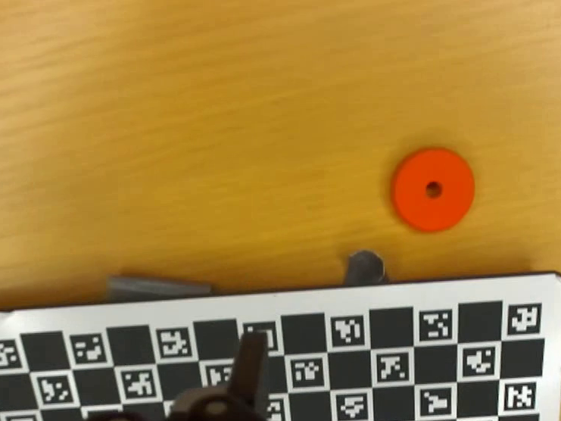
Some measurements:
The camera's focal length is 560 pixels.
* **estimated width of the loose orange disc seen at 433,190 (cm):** 3.6
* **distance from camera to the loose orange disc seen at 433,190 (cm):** 25.2
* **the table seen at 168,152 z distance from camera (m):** 0.253
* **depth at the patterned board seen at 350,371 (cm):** 26.1
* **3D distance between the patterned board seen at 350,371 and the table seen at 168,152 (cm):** 13.1
